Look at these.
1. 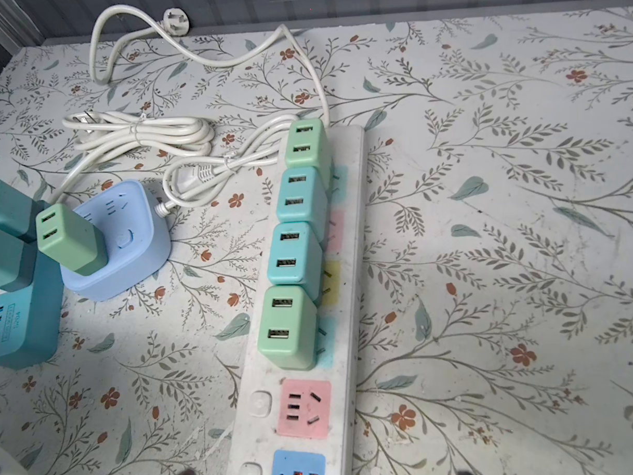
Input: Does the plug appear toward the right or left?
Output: left
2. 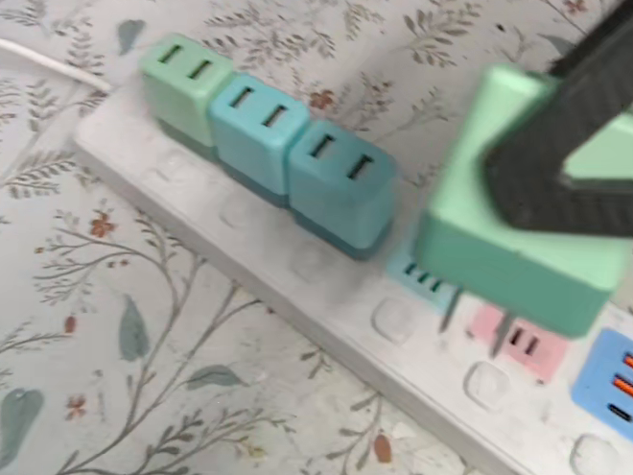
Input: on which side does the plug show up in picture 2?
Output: left
